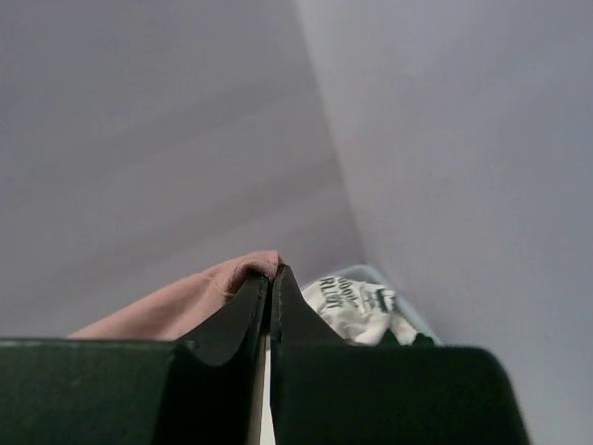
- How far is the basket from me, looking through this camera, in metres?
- ~0.715m
